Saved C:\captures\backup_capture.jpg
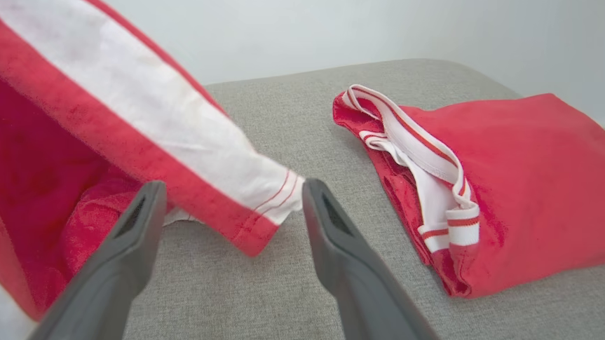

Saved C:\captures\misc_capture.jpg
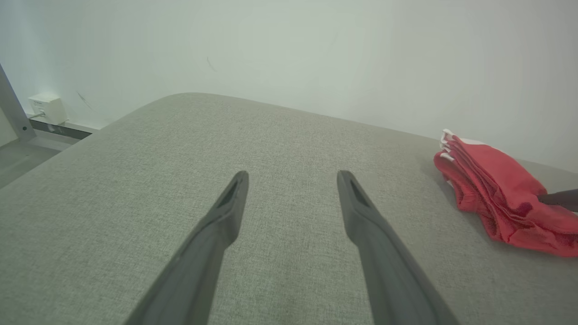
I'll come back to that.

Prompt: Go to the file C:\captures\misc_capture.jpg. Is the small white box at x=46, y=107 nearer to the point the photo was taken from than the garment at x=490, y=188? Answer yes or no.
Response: No

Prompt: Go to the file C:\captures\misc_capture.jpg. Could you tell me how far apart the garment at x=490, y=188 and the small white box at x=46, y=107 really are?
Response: Looks like 118.3 cm.

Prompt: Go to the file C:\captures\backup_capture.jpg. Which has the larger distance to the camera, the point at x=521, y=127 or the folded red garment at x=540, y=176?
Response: The more distant is the point at x=521, y=127.

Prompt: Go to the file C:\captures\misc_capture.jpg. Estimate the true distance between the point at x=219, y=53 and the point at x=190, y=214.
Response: About 53.5 cm apart.

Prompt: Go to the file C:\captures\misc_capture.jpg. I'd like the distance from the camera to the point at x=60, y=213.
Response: Looks like 19.5 cm.

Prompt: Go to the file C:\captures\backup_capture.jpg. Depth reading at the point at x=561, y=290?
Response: Somewhere near 21.0 cm.

